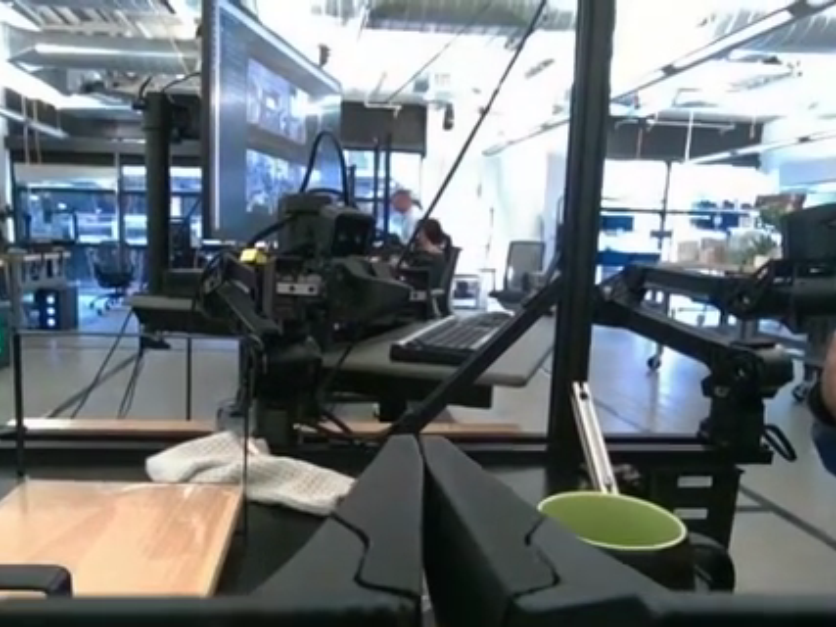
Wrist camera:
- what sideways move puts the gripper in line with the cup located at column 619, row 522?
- Right by 0.155 metres
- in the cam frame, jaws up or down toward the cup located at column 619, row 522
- Down
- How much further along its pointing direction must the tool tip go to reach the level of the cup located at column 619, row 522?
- Approximately 0.252 metres
